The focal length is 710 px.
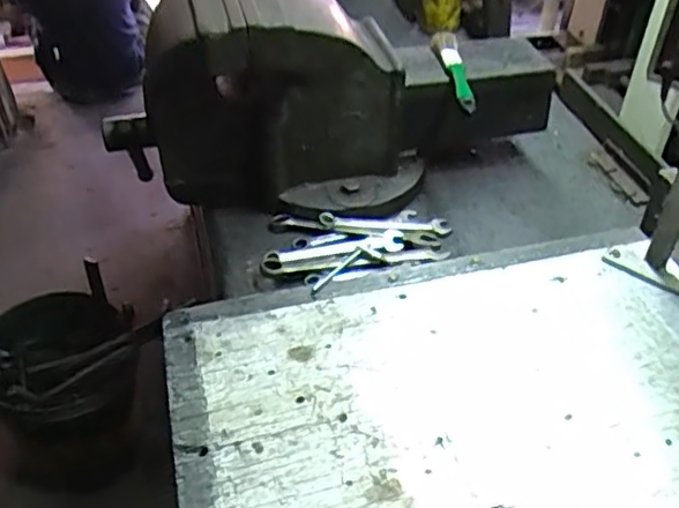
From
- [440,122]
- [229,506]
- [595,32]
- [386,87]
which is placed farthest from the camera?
[595,32]

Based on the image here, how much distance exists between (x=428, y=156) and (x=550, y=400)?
0.45 m

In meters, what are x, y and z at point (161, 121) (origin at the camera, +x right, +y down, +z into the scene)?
(-0.220, -0.163, 0.871)

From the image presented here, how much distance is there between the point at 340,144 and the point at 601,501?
0.53 metres

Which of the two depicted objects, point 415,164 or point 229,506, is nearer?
point 229,506

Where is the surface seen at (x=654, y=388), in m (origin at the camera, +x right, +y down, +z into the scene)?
(0.308, 0.132, 0.693)

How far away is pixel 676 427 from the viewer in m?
0.66

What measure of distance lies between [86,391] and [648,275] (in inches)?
40.45

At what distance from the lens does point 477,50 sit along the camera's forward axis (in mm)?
1010

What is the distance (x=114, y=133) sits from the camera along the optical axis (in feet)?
2.82

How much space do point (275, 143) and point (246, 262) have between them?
0.16 metres

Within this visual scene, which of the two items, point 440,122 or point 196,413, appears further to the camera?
point 440,122

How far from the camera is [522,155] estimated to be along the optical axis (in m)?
1.10

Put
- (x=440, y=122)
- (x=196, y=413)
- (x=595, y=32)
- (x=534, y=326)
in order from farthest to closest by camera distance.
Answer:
(x=595, y=32), (x=440, y=122), (x=534, y=326), (x=196, y=413)

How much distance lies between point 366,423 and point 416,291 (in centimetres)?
19.7

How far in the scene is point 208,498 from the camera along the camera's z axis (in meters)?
0.60

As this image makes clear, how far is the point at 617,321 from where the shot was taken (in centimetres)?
76.2

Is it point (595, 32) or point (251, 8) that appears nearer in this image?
point (251, 8)

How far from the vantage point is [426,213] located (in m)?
0.96

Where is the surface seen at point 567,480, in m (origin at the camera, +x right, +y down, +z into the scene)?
(0.199, 0.198, 0.618)

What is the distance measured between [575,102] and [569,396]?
64.2cm

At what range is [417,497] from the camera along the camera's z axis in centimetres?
60.8

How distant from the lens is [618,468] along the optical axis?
626mm
